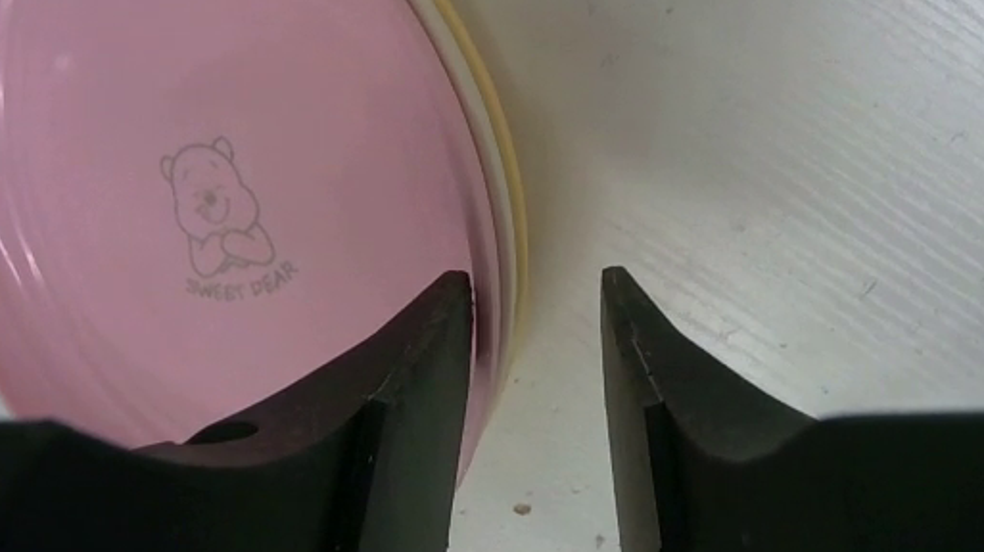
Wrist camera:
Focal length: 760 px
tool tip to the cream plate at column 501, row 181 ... 5.1cm
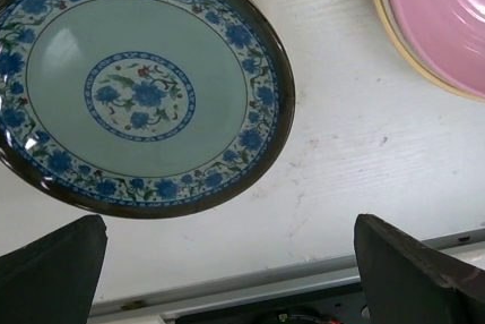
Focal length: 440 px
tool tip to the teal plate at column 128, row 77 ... 9.9cm
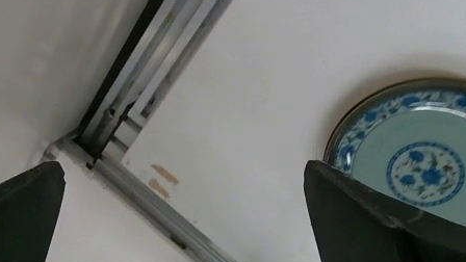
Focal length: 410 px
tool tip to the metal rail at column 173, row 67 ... 24.2cm
